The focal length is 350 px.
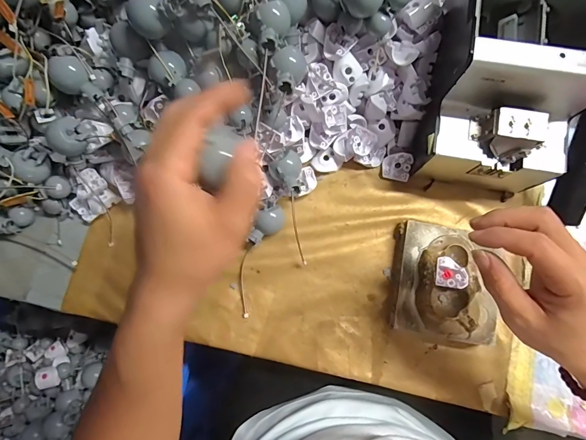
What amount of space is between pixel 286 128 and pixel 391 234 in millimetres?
169

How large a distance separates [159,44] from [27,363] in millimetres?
562

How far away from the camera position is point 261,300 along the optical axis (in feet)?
1.264

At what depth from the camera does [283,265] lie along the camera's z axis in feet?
1.284

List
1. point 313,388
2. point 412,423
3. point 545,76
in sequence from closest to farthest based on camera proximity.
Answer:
1. point 545,76
2. point 412,423
3. point 313,388

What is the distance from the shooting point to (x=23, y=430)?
51.7 centimetres

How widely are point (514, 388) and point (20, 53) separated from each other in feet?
1.932

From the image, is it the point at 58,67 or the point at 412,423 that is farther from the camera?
the point at 412,423

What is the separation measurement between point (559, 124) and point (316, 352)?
33.2 cm

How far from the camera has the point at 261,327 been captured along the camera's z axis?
0.380 meters

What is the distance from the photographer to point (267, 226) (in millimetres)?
378

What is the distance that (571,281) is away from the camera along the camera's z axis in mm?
213

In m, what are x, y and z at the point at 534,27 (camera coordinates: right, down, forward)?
(0.215, -0.171, 0.308)

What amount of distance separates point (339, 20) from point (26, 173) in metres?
0.362

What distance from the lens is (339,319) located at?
1.245 feet

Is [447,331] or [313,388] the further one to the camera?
[313,388]

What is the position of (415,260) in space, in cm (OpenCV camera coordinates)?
(13.0, 4.3, 36.8)

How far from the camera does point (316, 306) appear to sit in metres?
0.382

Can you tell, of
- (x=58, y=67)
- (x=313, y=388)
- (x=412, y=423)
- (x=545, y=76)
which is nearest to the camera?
(x=545, y=76)

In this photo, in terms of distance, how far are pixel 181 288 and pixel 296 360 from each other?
0.227 metres

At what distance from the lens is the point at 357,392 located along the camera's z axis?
40.3 cm

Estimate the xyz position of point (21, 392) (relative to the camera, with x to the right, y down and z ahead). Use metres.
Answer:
(-0.431, 0.273, 0.548)

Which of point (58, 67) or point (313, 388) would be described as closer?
point (58, 67)
